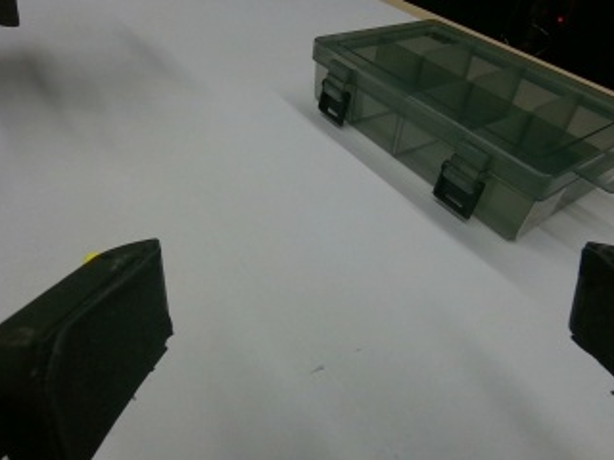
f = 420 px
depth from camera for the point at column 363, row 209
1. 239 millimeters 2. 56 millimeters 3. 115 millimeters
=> 1.
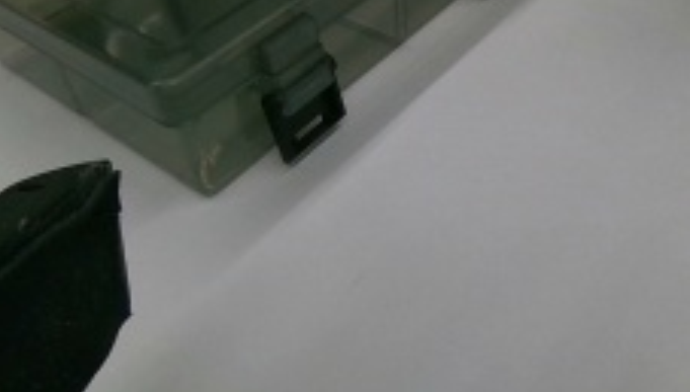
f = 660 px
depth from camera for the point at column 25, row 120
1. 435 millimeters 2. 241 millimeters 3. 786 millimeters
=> 2.
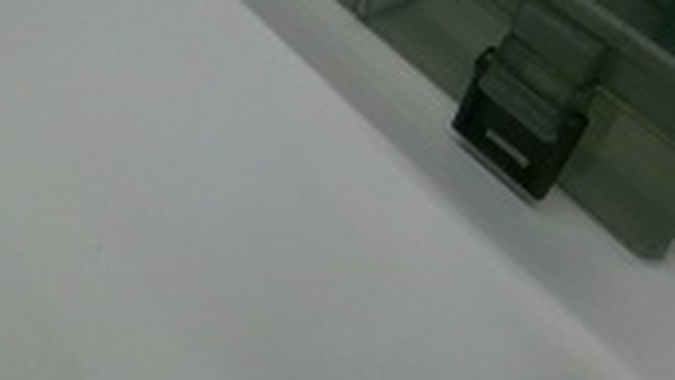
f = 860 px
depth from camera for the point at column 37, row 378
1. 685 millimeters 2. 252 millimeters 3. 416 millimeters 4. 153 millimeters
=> 4.
